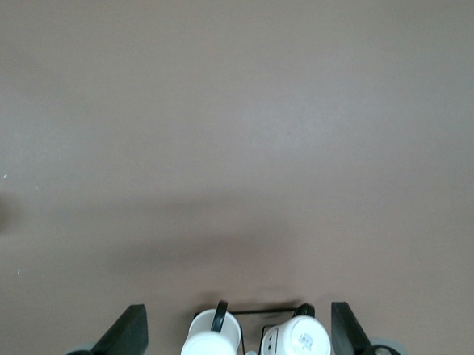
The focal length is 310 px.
In gripper-forward terms, how far away is the cup at (208, 351) from the tips? In inches, please. Round it. Answer: 12 inches
Left or right: which way must the jaws travel to line up with the cup at (208, 351)? Answer: left
How far should the fingers shift up or down, in the wrist frame, to be in line with the cup at (208, 351)? In inches, please. Round it. Answer: down by 9 inches
